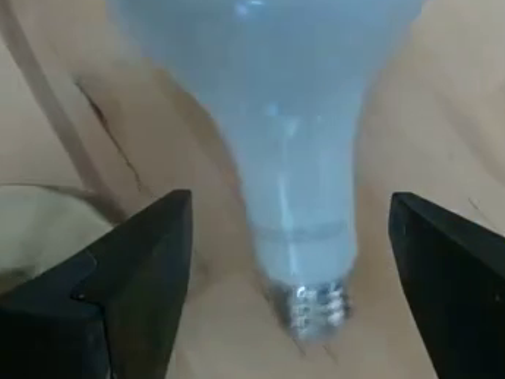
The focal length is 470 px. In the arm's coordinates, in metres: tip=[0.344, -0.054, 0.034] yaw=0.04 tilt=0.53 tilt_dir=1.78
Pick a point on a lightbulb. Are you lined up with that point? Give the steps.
Lightbulb: pixel (283, 136)
Going straight down, the gripper lands at: (293, 201)
Gap right in the image ≈ -0.003 m
Gap up in the image ≈ 0.018 m
Image right, in the arm's axes = (cos(yaw), sin(yaw)) = (cos(0.04), sin(0.04)) = (0.999, 0.040)
Image up, in the arm's axes = (-sin(yaw), cos(yaw)) = (-0.040, 0.999)
Move = gap right × image right + gap up × image up = -0.003 × (0.999, 0.040) + 0.018 × (-0.040, 0.999) = (-0.004, 0.018) m
Target = tip + move = (0.344, -0.054) + (-0.004, 0.018) = (0.340, -0.036) m
Distance to move = √((-0.004)² + 0.018²) = 0.018 m
Lined up (within 0.02 m)? 0.018 < 0.02, so yes
